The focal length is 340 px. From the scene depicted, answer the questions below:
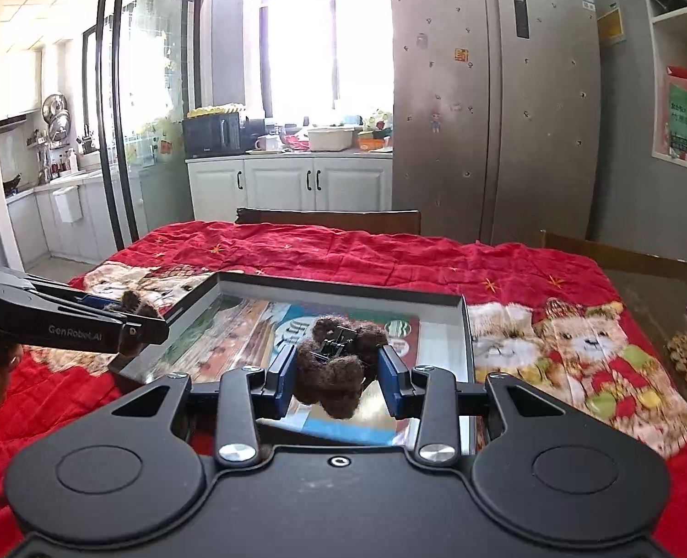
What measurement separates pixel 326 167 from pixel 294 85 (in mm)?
808

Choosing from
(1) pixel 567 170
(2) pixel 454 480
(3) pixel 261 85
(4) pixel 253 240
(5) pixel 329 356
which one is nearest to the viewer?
(2) pixel 454 480

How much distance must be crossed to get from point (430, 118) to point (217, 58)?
1.74 metres

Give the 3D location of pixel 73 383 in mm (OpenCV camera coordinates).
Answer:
(-299, 120, 278)

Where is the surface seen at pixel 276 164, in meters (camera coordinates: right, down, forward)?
(-0.382, -0.651, 1.839)

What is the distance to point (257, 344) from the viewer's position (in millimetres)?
354

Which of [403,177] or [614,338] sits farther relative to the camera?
[403,177]

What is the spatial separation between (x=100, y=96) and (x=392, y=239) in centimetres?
178.3

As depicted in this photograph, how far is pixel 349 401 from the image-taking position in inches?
5.19

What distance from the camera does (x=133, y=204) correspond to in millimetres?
1795

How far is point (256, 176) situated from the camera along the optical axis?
1.90m

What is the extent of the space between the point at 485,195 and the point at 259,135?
1.46 metres

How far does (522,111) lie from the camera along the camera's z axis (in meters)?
1.10

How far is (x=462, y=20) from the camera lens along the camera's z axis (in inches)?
39.26

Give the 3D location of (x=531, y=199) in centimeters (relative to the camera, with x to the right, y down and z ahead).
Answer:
(78.7, -32.8, 124.3)

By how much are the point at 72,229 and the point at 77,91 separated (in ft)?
5.55

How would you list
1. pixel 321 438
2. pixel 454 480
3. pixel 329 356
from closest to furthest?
pixel 454 480 → pixel 329 356 → pixel 321 438

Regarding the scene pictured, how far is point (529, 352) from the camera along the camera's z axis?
12.90 inches

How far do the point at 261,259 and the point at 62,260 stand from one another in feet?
10.74

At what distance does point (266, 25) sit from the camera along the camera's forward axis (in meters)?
1.88

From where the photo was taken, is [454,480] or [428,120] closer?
[454,480]

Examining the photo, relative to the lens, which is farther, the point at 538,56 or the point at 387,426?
the point at 538,56

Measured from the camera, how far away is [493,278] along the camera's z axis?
478 millimetres
